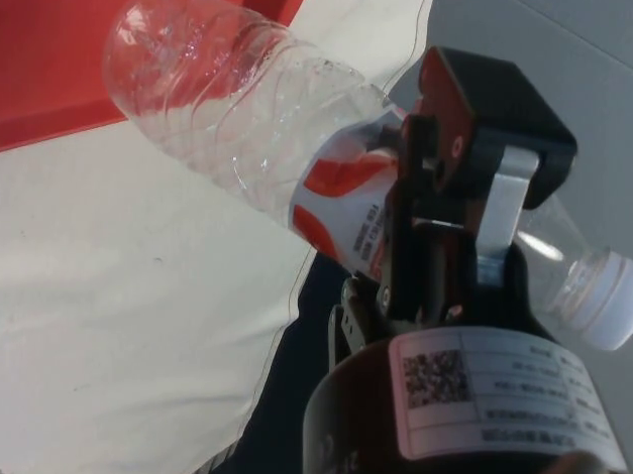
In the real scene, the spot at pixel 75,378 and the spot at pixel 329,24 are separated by 15.4 inches, point to point.
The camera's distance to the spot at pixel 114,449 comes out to 29.3 inches.
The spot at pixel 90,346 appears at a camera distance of 21.9 inches.
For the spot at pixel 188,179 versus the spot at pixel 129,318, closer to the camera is the spot at pixel 188,179.
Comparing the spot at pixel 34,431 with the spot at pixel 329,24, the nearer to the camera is the spot at pixel 329,24.
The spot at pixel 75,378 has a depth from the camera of 22.6 inches.
